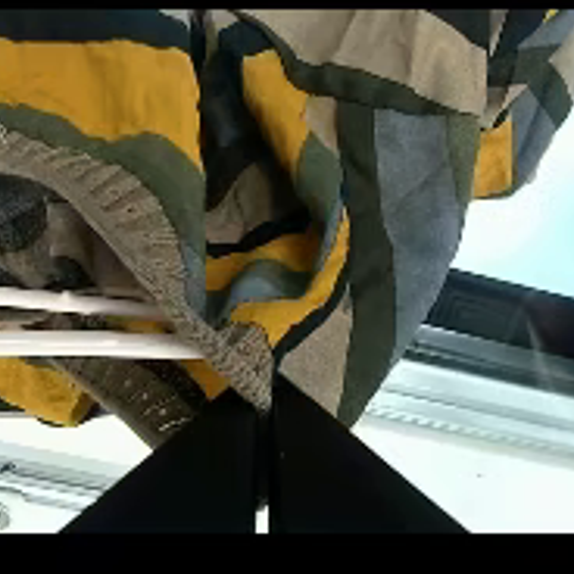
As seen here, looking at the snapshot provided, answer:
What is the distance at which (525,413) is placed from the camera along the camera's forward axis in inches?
17.09

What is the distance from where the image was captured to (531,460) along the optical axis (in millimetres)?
447

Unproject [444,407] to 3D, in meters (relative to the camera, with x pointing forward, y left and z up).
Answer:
(0.431, -0.094, -0.072)

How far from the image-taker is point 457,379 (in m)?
0.426

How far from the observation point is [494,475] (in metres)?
0.449

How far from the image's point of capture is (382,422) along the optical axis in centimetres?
43.0

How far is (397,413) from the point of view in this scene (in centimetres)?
43.0

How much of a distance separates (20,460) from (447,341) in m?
0.270

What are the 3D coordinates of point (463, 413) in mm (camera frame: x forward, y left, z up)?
(434, -106, -76)

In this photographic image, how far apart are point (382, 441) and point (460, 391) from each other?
0.182ft

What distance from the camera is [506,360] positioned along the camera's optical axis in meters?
0.423

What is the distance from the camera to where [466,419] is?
0.436 meters

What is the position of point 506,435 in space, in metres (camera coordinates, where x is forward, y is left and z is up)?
(0.440, -0.134, -0.091)

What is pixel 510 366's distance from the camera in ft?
1.393

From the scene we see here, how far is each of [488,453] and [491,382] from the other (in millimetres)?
50
